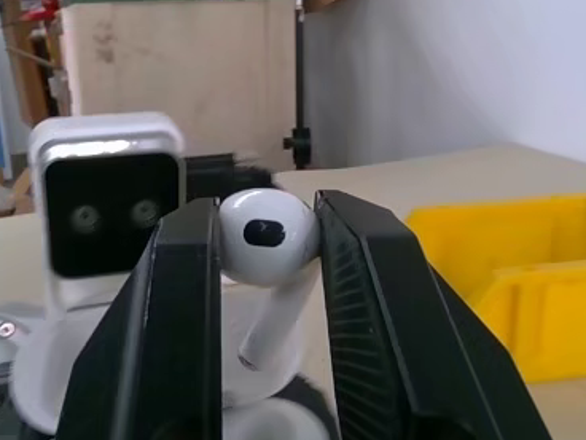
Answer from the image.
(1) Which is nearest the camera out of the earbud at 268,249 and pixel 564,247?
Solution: The earbud at 268,249.
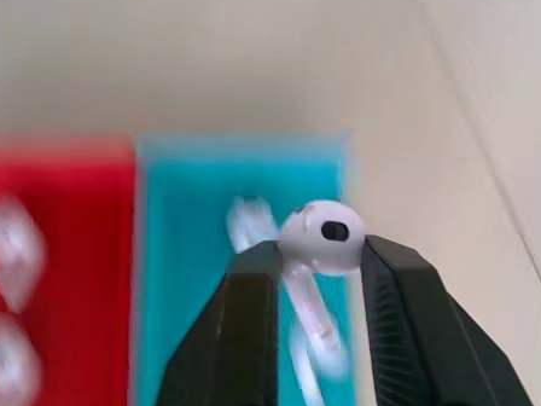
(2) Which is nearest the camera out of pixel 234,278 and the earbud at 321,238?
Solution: Pixel 234,278.
